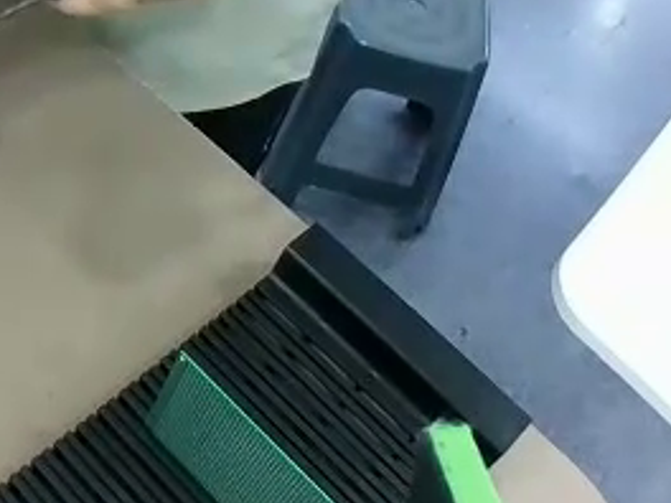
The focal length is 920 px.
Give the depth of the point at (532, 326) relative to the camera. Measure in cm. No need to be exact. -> about 172 cm
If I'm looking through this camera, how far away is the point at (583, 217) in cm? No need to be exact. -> about 189 cm
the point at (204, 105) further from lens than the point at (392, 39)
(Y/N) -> N
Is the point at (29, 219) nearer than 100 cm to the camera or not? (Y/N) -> Y
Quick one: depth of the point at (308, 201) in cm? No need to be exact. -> about 174 cm
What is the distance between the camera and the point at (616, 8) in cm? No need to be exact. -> about 232 cm
